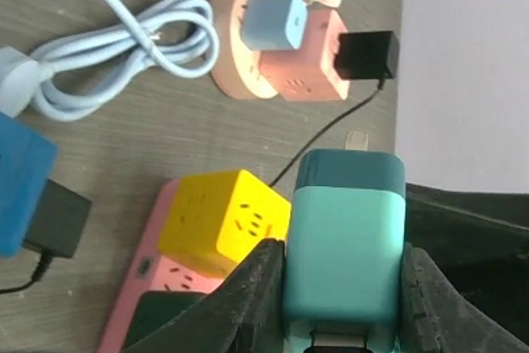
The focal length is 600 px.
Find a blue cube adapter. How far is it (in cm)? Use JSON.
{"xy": [343, 264], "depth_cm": 13.1}
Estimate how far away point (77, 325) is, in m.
0.378
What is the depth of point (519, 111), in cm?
87.7
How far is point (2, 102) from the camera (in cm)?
28.9
